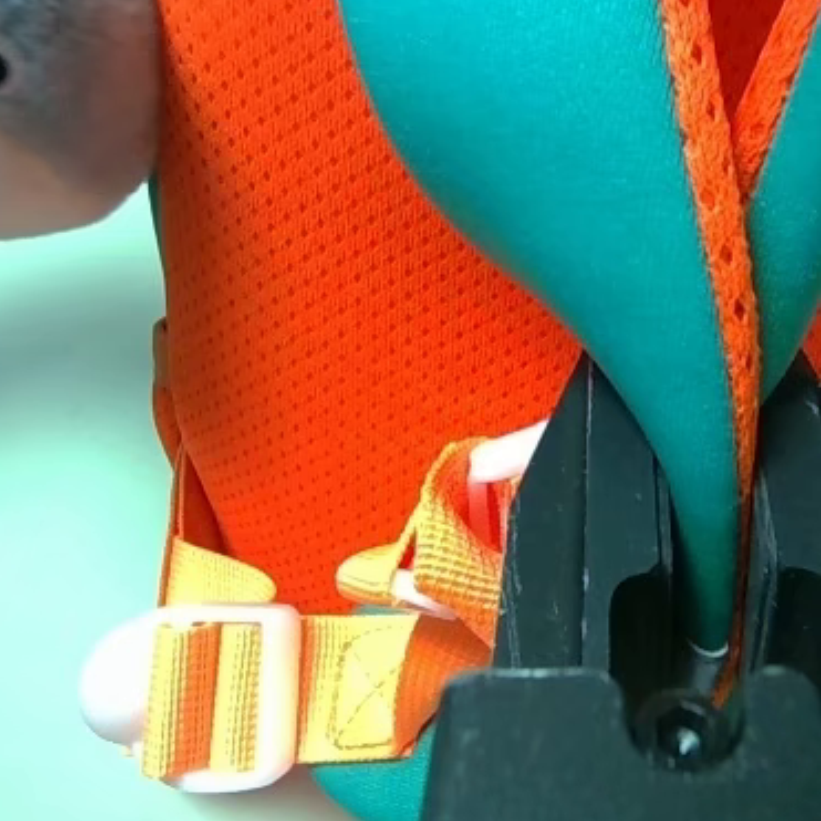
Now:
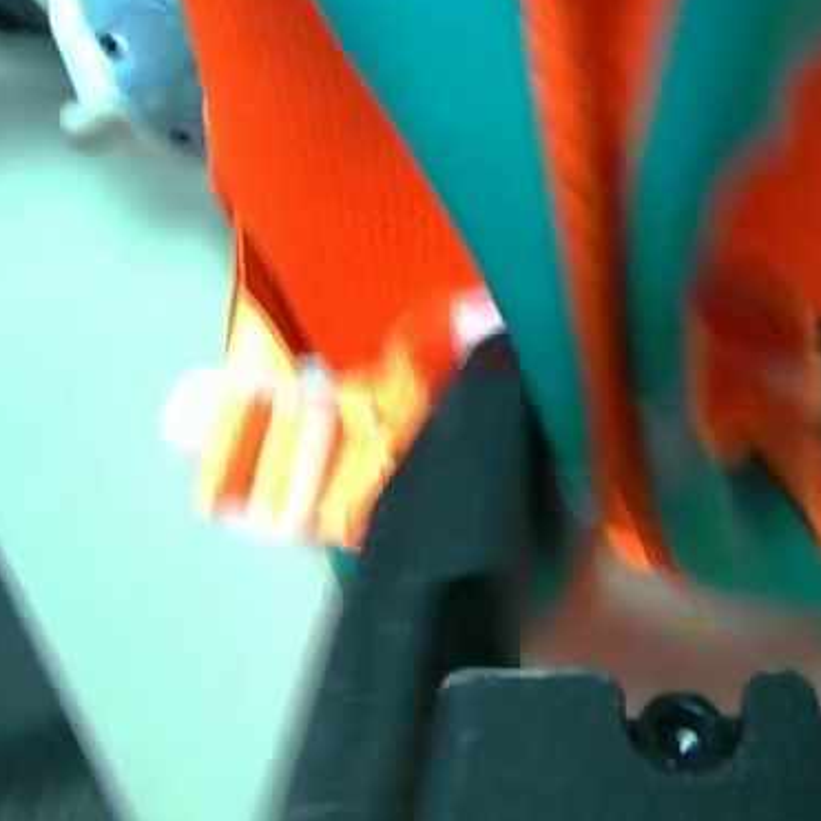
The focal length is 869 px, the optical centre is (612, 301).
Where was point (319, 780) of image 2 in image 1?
on the gripper
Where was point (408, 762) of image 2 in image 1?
on the gripper
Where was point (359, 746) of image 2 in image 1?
on the gripper
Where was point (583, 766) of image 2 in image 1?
on the gripper
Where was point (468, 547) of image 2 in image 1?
on the gripper
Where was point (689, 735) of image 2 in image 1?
on the gripper
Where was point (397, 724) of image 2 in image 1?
on the gripper
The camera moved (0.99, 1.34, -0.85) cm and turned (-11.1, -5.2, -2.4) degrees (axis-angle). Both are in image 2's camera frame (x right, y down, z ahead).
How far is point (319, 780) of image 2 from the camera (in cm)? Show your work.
Match in image 1: it moves with the camera, so can't triangulate
Estimated depth: about 6.1 cm
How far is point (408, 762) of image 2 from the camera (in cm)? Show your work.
Match in image 1: it moves with the camera, so can't triangulate
Estimated depth: about 6.1 cm
